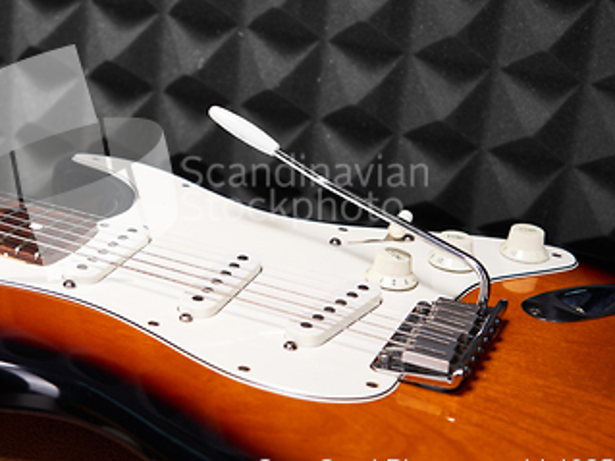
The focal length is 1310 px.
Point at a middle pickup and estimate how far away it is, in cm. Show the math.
Location: (218, 288)
Endpoints: (182, 317), (255, 259)
Apparent span = sqrt((255 - 182)^2 + (317 - 259)^2) = 93 px
Actual span ≈ 3.8 cm
Depth = focal length * actual span / apparent span = 1310 * 3.8 / 93 = 53.5 cm
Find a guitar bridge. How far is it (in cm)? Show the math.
Location: (440, 342)
Endpoints: (374, 369), (504, 311)
Apparent span = sqrt((504 - 374)^2 + (369 - 311)^2) = 142 px
Actual span ≈ 5.3 cm
Depth = focal length * actual span / apparent span = 1310 * 5.3 / 142 = 48.9 cm
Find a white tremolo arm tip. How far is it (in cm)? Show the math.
Location: (243, 130)
Endpoints: (211, 108), (276, 151)
Apparent span = sqrt((276 - 211)^2 + (151 - 108)^2) = 78 px
Actual span ≈ 3.5 cm
Depth = focal length * actual span / apparent span = 1310 * 3.5 / 78 = 58.8 cm
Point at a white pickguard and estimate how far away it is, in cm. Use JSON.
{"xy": [286, 267], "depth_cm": 55.8}
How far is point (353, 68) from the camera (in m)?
0.641
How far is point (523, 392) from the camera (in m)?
0.475
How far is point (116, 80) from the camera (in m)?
0.692
